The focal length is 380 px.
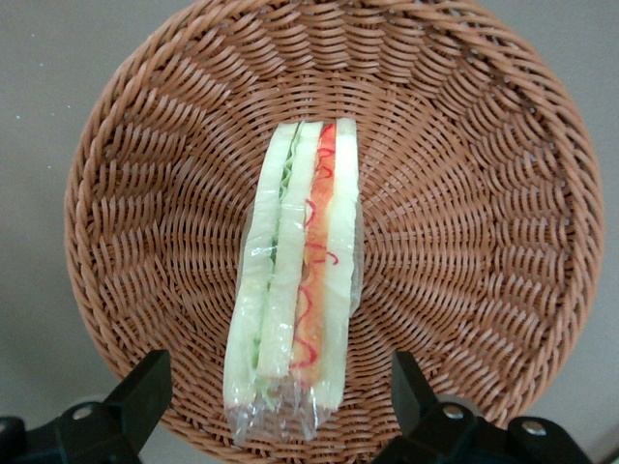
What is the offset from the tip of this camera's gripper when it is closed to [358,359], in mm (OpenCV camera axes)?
(44, 33, 99)

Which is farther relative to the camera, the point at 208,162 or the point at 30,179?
the point at 30,179

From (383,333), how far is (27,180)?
267 mm

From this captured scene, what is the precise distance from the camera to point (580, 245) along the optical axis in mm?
192

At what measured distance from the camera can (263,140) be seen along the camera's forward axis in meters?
0.231

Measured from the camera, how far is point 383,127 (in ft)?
0.743

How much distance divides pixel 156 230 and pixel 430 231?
17.9 centimetres

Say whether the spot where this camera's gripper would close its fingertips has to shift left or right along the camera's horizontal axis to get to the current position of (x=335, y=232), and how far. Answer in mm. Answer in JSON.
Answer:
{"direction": "right", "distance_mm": 22}

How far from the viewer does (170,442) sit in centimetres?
29.9

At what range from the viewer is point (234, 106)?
23.0 cm

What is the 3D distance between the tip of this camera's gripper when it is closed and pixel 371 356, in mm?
115

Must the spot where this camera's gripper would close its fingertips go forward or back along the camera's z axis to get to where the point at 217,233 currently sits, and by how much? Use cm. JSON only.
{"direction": "forward", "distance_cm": 8.1}

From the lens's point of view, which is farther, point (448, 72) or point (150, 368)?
point (448, 72)

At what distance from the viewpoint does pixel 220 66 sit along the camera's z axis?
20.5 cm

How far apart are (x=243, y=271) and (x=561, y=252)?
17.1 centimetres

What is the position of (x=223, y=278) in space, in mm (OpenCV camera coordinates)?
(-60, 28, 254)

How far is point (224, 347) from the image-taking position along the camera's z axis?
26.8cm

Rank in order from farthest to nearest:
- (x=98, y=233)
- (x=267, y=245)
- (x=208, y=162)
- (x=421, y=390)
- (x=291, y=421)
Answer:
(x=208, y=162) > (x=98, y=233) > (x=267, y=245) > (x=291, y=421) > (x=421, y=390)

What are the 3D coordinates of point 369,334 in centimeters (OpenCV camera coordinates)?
(4.0, 6.7, 25.7)

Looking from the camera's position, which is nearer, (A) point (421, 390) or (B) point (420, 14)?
(A) point (421, 390)

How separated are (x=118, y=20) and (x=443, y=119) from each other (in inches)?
8.26

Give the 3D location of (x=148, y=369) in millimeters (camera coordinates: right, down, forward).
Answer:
(-57, 46, 130)

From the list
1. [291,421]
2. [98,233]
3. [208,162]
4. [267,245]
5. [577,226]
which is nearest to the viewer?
[291,421]

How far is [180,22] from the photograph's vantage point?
18.1 centimetres

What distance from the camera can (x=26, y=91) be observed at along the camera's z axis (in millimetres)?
244

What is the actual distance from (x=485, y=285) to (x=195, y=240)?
19.4 cm

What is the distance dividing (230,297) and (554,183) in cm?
20.5
